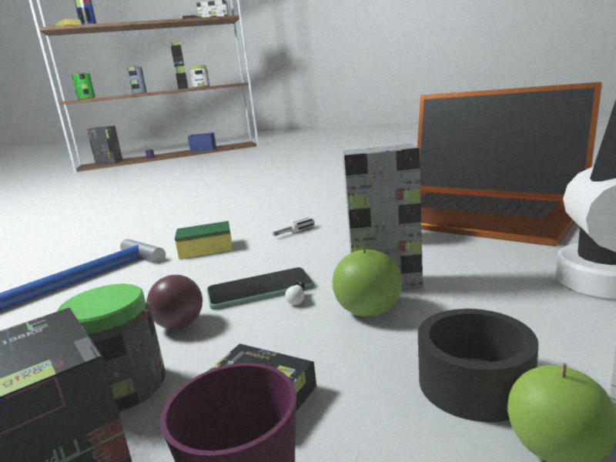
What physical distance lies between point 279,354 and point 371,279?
0.133 metres

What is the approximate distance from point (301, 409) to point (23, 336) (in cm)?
24.0

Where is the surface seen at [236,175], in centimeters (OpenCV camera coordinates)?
(-23.8, -18.4, 150.7)

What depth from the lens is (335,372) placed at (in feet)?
1.418

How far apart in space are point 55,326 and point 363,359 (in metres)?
0.300

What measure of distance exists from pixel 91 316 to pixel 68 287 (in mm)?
383

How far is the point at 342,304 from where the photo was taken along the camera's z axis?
0.514 m

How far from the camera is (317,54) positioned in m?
2.686

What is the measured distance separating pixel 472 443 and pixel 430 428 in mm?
32

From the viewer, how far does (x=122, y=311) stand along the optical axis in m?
0.390

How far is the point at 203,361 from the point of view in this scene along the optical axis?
0.473 m

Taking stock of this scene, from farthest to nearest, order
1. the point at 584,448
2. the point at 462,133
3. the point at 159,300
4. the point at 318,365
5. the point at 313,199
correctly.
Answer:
the point at 313,199
the point at 462,133
the point at 159,300
the point at 318,365
the point at 584,448

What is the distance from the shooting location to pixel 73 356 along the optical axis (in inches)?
7.56

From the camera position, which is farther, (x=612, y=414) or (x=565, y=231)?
(x=565, y=231)

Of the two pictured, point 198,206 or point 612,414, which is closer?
point 612,414

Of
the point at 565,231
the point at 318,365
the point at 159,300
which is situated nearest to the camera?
the point at 318,365

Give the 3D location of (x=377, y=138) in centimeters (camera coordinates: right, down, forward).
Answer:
(31.9, -42.5, 206.6)

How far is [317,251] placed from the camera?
74.9 centimetres

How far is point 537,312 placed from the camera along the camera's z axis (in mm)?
498

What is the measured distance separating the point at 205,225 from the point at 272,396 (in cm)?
56.9

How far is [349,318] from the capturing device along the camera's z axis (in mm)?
527

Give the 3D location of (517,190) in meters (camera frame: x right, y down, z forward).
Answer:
(0.416, -0.080, 0.893)

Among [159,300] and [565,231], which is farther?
[565,231]
